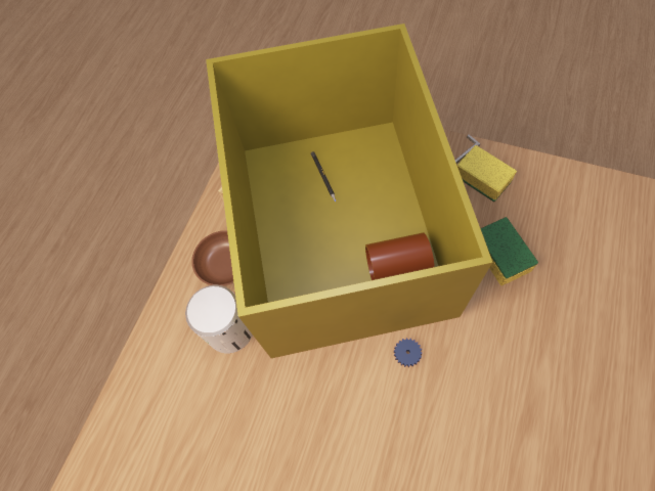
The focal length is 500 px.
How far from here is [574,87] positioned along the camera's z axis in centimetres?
202.1

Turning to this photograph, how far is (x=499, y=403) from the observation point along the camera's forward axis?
28.28 inches

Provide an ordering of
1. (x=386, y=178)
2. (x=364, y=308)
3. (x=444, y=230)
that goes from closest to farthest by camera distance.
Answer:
(x=364, y=308) < (x=444, y=230) < (x=386, y=178)

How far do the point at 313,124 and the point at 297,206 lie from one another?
154 millimetres

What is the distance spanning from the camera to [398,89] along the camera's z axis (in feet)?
2.742

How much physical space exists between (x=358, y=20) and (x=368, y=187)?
5.409 feet

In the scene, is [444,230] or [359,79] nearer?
[444,230]

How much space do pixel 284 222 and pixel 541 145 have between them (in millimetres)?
1428

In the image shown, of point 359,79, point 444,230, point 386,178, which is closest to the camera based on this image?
point 444,230

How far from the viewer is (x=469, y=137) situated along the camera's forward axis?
911mm

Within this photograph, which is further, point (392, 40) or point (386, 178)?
point (386, 178)

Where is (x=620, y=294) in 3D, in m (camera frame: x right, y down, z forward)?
(0.463, 0.077, 0.774)

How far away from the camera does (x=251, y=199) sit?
871mm

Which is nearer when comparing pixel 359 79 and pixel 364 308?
pixel 364 308

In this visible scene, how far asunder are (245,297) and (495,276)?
16.54 inches

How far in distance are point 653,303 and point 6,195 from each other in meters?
2.139

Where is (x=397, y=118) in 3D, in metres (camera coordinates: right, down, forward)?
(0.125, -0.228, 0.890)

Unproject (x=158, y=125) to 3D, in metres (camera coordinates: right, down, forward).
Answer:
(-0.692, -0.491, 2.073)

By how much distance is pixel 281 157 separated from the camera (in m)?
0.923

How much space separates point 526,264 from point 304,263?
35.3cm

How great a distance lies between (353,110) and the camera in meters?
0.890

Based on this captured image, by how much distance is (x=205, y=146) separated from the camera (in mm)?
2012

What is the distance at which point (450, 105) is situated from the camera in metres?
2.021
